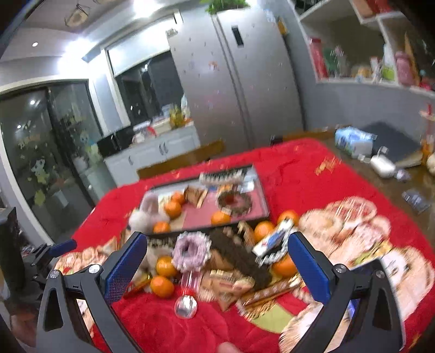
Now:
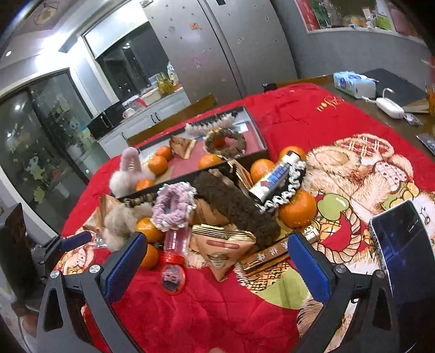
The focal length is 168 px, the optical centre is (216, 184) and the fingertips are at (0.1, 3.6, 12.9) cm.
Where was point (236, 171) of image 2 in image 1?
[244, 234]
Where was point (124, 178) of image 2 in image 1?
[144, 218]
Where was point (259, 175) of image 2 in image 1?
[260, 236]
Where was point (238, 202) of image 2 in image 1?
[242, 257]
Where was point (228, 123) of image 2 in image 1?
[237, 181]
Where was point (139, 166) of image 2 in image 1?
[157, 209]
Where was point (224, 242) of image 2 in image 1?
[232, 284]
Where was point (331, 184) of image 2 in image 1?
[315, 244]
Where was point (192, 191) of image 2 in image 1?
[209, 243]
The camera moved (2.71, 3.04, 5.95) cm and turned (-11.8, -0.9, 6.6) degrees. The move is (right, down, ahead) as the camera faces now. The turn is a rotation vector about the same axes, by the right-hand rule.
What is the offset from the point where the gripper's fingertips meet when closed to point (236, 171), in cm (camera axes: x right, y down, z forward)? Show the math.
Same point in image 1: (244, 234)
Lens distortion: too large to triangulate
Depth by eye ≈ 19.2 cm
Right of the camera = (x - centre x) * depth / focal length = (236 - 216) * 19.2 / 168 = 2.3 cm
Down from the camera = (y - centre y) * depth / focal length = (171 - 184) * 19.2 / 168 = -1.5 cm
From the fingertips = (right, down, depth) - fingertips = (2.3, -1.5, 19.2) - (0.1, 3.6, 12.9) = (2.2, -5.1, 6.3) cm
Between the fingers? no
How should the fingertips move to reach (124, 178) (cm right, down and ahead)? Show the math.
Same point in image 1: (144, 218)
Lens distortion: too large to triangulate
Depth by eye ≈ 26.8 cm
Right of the camera ≈ -16.5 cm
Down from the camera ≈ -1.1 cm
From the fingertips = (right, down, depth) - fingertips = (-16.5, -1.1, 26.8) - (0.1, 3.6, 12.9) = (-16.6, -4.7, 13.9) cm
Between the fingers? no
